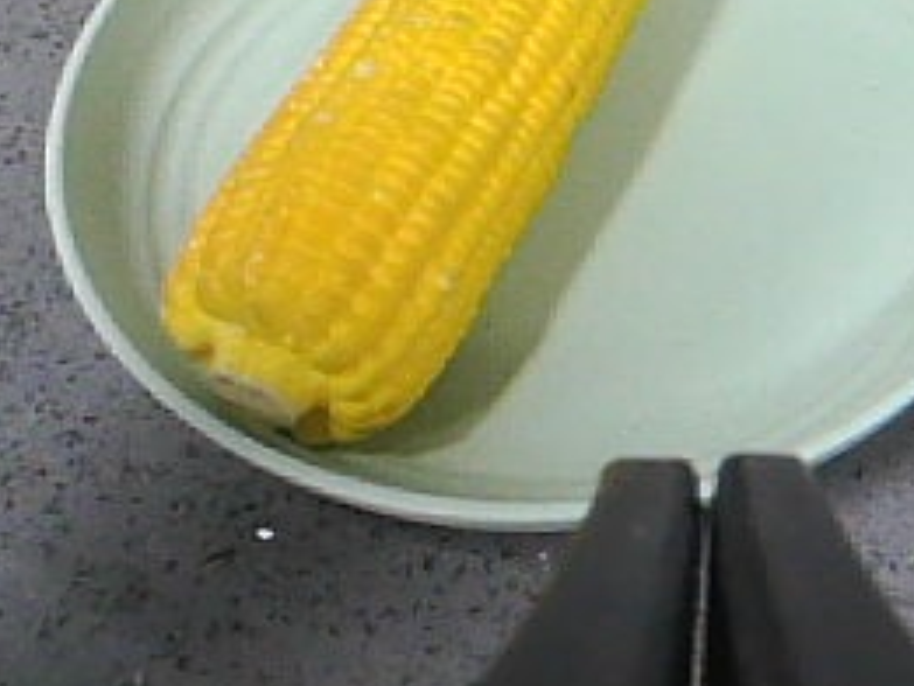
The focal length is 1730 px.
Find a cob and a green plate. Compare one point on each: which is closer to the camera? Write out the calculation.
Cob: at (334, 274), depth ≈ 28.1 cm
Green plate: at (793, 215), depth ≈ 32.3 cm
Comparison: 28.1 < 32.3
Answer: cob
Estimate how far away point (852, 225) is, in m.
0.319
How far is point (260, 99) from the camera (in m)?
0.340
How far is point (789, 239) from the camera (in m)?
0.318
